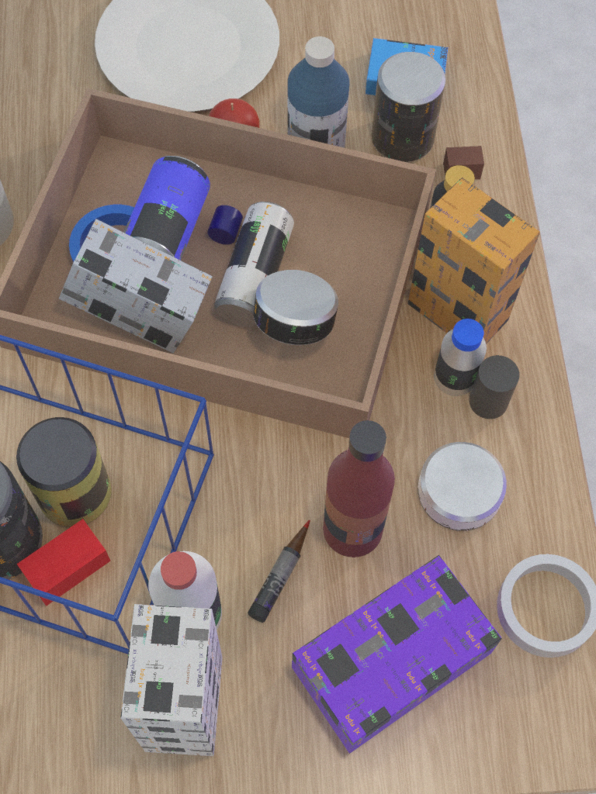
**Question:** For the cylinder @ (493, 387) and the bottle @ (185, 583), which is farther from the camera?
(A) the cylinder
(B) the bottle
**Answer:** A

**Question:** The can @ (64, 471) is how far from the camera?
(A) 1609 mm
(B) 1061 mm
(C) 700 mm
(D) 2440 mm
**Answer:** B

**Question:** Give me the range from the camera to the marker @ (278, 577).
(A) 3375 mm
(B) 1115 mm
(C) 1940 mm
(D) 641 mm
**Answer:** B

